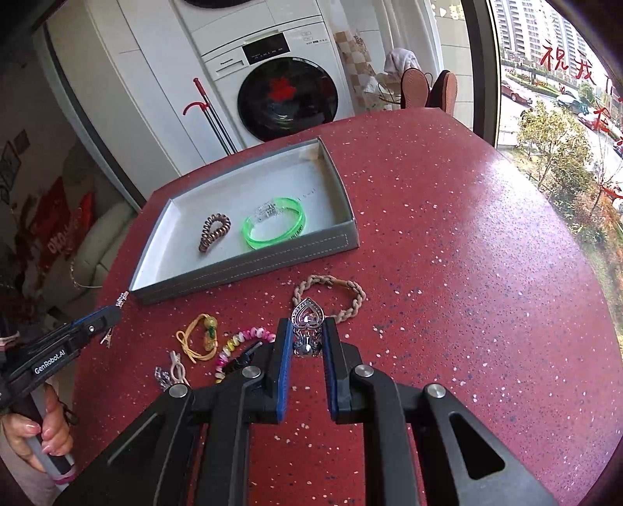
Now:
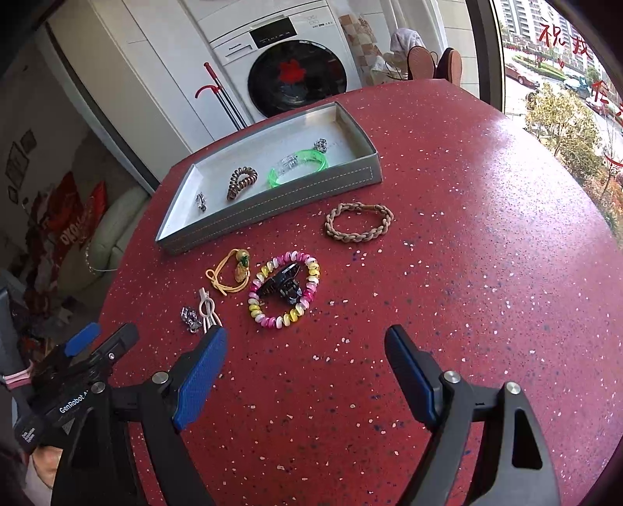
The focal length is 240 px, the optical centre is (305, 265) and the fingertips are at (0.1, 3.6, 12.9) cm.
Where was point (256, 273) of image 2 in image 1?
[223, 346]
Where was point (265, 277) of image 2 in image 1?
[231, 352]
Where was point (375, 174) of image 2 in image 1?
[351, 240]
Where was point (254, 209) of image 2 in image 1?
[223, 273]
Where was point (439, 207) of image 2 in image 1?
[417, 283]
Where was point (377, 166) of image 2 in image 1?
[353, 232]
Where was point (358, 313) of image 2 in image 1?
[318, 401]
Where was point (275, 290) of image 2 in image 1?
[240, 369]
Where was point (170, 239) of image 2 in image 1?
[142, 292]
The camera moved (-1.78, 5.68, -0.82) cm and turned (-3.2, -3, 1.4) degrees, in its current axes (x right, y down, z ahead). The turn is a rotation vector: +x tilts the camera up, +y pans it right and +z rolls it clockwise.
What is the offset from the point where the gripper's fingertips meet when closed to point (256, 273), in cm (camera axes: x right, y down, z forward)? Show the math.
Match in image 1: (223, 346)
Lens distortion: too large to triangulate
Depth by eye ≈ 22.6 cm
Right of the camera = (x - centre x) · depth / focal length = (256 - 305) · 22.6 / 240 = -4.6 cm
Down from the camera = (y - centre y) · depth / focal length = (273 - 265) · 22.6 / 240 = 0.8 cm
Offset = (right, down, depth) - fingertips = (-4.6, 0.8, 22.6) - (0.1, 3.6, 12.9) = (-4.7, -2.8, 9.7) cm
Is that point where the fingertips would close? no
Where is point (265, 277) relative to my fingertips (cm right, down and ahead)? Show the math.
Match in image 1: (231, 352)
Lens distortion: too large to triangulate
Depth by eye ≈ 21.7 cm
Right of the camera = (x - centre x) · depth / focal length = (265 - 305) · 21.7 / 240 = -3.6 cm
Down from the camera = (y - centre y) · depth / focal length = (277 - 265) · 21.7 / 240 = 1.1 cm
Offset = (right, down, depth) - fingertips = (-3.6, 1.1, 21.7) - (0.1, 3.6, 12.9) = (-3.7, -2.5, 8.8) cm
Is that point where the fingertips would close? no
